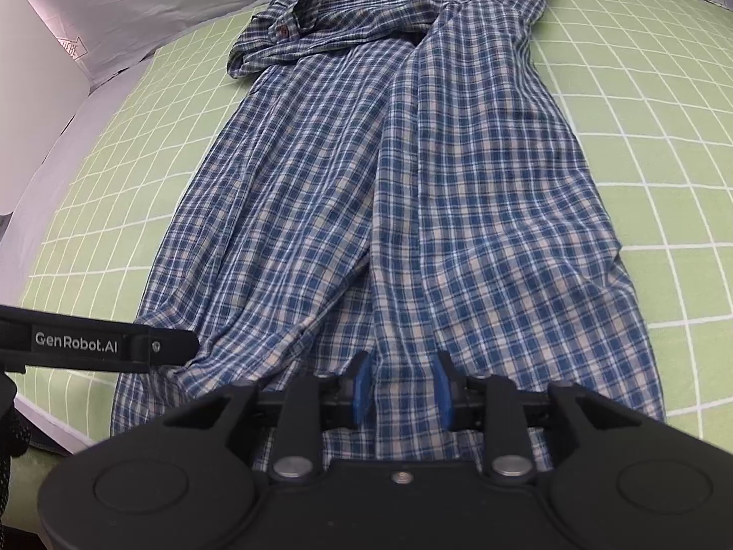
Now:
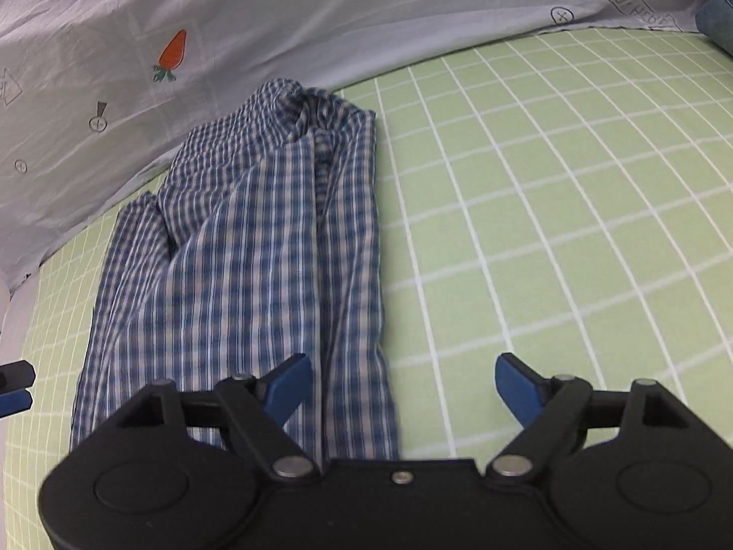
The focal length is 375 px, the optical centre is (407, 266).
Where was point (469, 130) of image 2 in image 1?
[592, 4]
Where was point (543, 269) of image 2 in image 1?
[641, 57]
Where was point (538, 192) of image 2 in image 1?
[635, 34]
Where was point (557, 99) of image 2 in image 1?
[643, 8]
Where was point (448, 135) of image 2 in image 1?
[580, 2]
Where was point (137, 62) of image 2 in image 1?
out of view
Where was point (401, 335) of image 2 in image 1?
[571, 58]
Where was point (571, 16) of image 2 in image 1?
out of view
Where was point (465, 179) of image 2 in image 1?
[594, 19]
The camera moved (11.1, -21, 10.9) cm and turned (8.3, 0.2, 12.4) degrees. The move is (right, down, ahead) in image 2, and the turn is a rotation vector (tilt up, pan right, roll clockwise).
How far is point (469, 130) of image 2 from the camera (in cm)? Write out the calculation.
In image 1: (592, 4)
Lens distortion: too large to triangulate
Estimated depth ≈ 27.6 cm
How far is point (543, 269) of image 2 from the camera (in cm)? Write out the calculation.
In image 1: (641, 57)
Lens distortion: too large to triangulate
Estimated depth ≈ 19.4 cm
